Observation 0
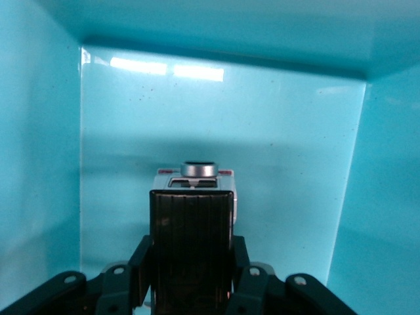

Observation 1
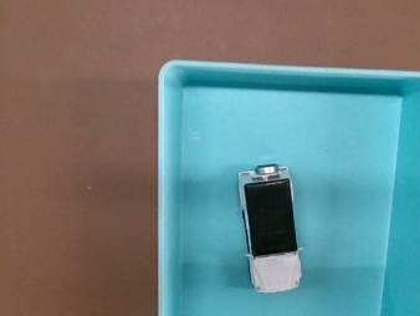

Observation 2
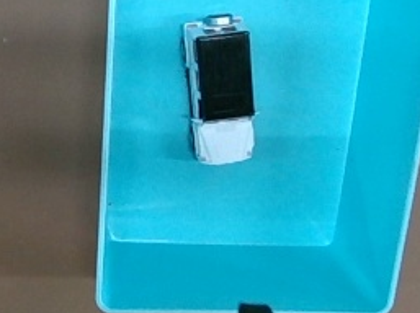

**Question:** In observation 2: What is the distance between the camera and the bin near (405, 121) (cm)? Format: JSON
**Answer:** {"answer_cm": 52.2}

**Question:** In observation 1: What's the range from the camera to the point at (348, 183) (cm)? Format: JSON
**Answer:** {"answer_cm": 49.0}

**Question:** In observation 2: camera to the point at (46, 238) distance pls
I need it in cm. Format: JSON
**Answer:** {"answer_cm": 58.5}

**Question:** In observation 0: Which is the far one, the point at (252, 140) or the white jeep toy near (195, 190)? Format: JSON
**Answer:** {"answer": "point at (252, 140)"}

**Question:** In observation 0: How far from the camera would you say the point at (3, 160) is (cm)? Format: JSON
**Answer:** {"answer_cm": 11.4}

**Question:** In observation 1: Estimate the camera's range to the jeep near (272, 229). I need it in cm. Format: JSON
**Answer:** {"answer_cm": 44.5}

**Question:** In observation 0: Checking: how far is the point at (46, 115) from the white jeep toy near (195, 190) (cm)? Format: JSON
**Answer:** {"answer_cm": 9.5}

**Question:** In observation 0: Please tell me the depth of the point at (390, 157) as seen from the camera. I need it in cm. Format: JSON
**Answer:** {"answer_cm": 18.0}

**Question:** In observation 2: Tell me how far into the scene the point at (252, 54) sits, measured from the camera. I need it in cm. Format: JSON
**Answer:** {"answer_cm": 56.5}

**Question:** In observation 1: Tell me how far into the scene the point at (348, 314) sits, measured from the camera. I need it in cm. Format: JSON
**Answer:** {"answer_cm": 50.6}

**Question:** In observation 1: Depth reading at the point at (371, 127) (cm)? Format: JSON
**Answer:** {"answer_cm": 48.2}

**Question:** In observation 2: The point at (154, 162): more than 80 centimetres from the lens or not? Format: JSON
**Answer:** {"answer": false}

